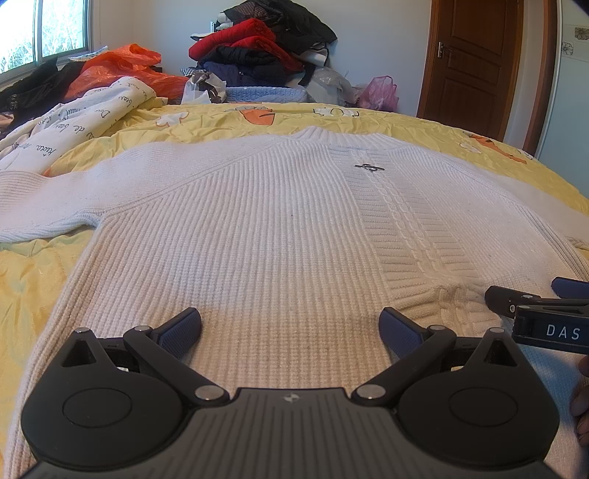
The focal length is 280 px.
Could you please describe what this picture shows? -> A pale ribbed garment is spread out on a yellow patterned bed cover, with a black gripper in the foreground and piles of clothes and a door in the background.
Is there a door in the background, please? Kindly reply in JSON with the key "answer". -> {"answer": "yes"}
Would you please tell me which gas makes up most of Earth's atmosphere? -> Nitrogen makes up most of Earth's atmosphere.
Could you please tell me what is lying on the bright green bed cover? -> The bed cover is yellow; a pale garment lies on it.
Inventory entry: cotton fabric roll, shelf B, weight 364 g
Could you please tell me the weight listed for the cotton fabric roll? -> The listed weight is 364 g.
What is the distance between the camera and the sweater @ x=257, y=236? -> Approximately 19.3 cm
